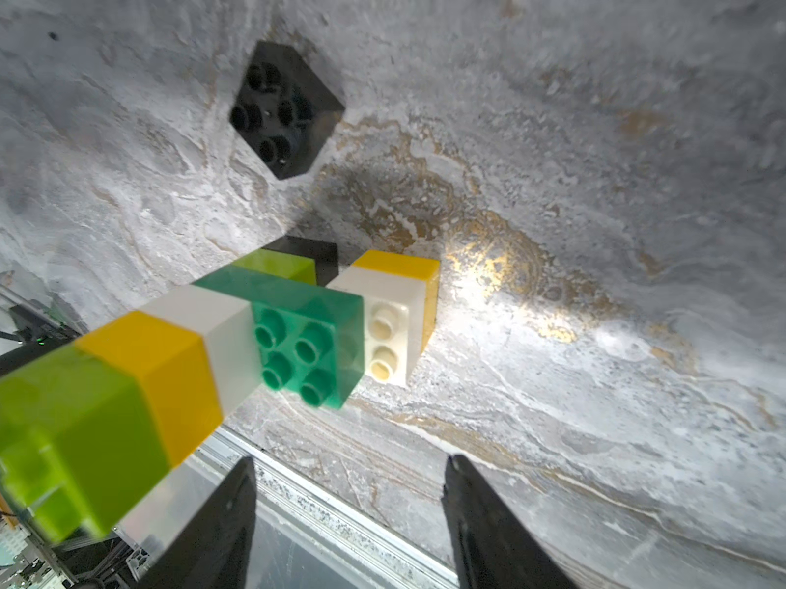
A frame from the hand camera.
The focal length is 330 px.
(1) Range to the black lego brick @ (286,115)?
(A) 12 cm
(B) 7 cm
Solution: (A)
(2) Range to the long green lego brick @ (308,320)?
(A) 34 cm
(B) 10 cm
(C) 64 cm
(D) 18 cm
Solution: (B)
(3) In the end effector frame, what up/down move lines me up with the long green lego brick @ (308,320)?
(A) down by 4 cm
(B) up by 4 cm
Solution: (B)
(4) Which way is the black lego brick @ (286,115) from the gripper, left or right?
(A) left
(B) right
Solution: (A)
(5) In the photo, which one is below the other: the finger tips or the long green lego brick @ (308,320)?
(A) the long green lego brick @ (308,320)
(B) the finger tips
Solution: (B)
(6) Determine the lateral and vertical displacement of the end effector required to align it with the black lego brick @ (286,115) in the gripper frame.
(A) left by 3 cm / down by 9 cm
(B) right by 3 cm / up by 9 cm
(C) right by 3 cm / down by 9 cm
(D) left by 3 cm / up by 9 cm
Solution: (D)
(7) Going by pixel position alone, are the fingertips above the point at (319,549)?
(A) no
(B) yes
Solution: (B)
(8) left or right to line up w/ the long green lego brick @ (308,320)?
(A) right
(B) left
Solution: (B)
